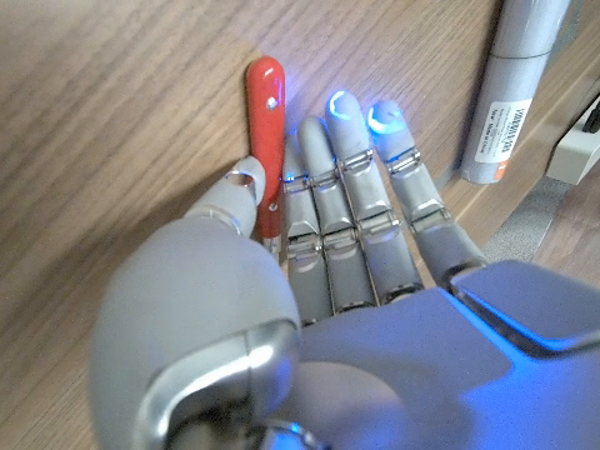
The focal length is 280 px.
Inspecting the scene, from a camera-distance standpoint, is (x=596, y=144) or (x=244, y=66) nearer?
(x=244, y=66)

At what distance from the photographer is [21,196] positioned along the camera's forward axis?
87 millimetres

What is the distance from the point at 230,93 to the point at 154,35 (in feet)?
0.107

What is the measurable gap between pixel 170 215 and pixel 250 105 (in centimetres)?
5.7

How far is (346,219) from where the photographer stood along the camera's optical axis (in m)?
0.116

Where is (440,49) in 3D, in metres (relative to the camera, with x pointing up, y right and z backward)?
(0.106, 0.092, -0.196)

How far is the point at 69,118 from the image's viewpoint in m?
0.088

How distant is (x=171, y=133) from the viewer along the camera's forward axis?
0.360ft

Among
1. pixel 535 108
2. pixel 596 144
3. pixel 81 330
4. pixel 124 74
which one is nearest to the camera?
pixel 124 74

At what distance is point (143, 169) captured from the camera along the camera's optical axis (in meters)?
0.108

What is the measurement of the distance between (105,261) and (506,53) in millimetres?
291

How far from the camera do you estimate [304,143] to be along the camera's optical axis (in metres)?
0.129

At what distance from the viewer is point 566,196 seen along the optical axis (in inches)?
21.50

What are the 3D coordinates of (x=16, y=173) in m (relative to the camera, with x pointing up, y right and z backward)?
(0.016, -0.092, -0.084)

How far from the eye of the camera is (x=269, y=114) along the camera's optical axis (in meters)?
0.122

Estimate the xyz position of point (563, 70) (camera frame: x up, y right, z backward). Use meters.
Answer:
(0.164, 0.305, -0.355)

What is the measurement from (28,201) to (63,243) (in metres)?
0.018

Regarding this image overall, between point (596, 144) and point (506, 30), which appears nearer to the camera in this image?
point (506, 30)

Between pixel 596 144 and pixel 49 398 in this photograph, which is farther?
pixel 596 144

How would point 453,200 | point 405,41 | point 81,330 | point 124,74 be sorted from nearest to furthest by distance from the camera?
point 124,74 → point 81,330 → point 405,41 → point 453,200

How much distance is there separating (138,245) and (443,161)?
25.8 cm

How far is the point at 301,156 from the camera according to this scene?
0.132 meters

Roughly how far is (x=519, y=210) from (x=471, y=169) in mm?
366
